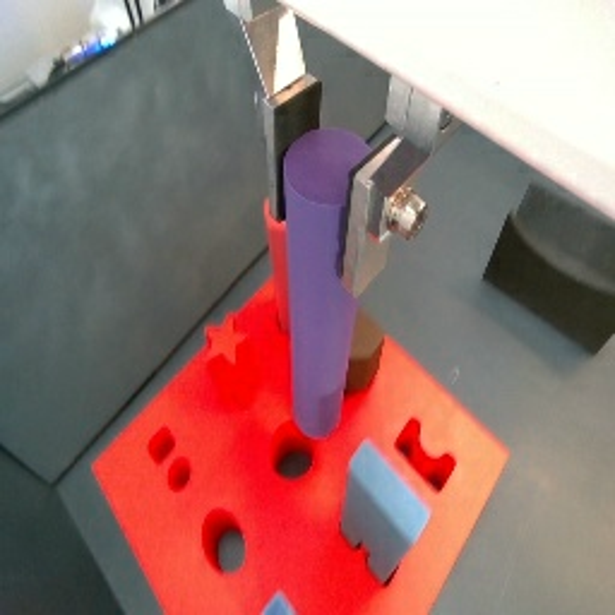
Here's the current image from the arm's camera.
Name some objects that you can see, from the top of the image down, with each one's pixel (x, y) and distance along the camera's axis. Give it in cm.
1. black curved block: [553, 255]; 42.0 cm
2. brown hexagonal block: [368, 339]; 27.4 cm
3. red star block: [224, 342]; 27.8 cm
4. red board with holes: [215, 491]; 28.1 cm
5. blue block: [383, 512]; 17.7 cm

